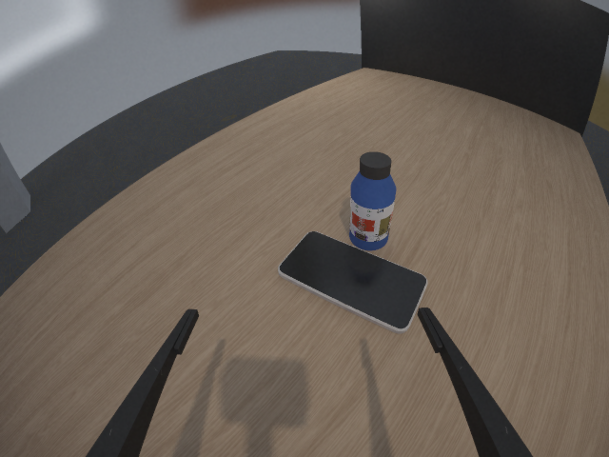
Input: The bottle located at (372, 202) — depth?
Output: 26 cm
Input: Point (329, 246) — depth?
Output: 30 cm
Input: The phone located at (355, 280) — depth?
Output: 27 cm
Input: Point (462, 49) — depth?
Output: 66 cm
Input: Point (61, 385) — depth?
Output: 19 cm
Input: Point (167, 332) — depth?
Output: 25 cm
